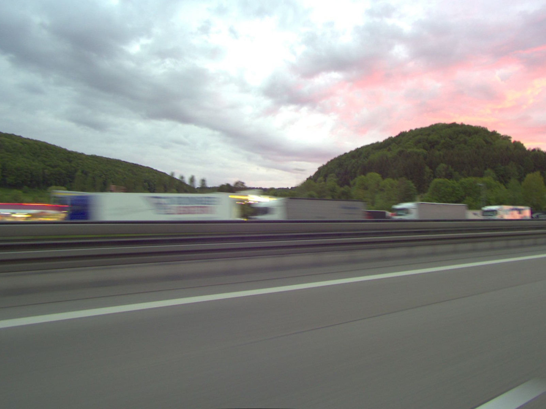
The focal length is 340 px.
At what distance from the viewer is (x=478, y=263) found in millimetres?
10483

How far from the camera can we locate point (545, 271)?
922cm

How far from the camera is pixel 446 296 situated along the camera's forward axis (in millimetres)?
6317

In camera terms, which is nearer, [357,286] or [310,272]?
[357,286]

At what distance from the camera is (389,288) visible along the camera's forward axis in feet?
22.3

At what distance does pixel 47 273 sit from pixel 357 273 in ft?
21.6

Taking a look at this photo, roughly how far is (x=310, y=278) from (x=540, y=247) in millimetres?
14056

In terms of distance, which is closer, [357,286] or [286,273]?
[357,286]

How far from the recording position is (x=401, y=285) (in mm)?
7237

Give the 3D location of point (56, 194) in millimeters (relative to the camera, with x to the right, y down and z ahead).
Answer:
(-39882, -1792, 60329)

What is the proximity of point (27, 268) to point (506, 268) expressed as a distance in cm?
1154

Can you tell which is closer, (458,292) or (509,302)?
(509,302)

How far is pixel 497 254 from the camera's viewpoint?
1318 centimetres

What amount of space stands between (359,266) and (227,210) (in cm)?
2715

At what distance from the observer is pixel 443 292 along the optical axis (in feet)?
21.5

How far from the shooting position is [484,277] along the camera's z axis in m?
8.21

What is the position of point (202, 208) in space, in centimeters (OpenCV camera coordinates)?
(-724, 42, 3424)

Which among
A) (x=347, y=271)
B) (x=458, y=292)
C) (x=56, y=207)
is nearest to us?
(x=458, y=292)

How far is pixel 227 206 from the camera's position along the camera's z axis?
3577 cm

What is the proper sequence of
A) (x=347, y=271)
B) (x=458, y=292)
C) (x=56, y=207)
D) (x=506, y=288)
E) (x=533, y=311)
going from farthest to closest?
(x=56, y=207)
(x=347, y=271)
(x=506, y=288)
(x=458, y=292)
(x=533, y=311)

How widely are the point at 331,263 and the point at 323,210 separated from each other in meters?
33.2

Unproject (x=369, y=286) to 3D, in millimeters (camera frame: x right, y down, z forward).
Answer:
(1977, 1620, 7016)

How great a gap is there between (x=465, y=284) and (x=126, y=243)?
26.1 ft
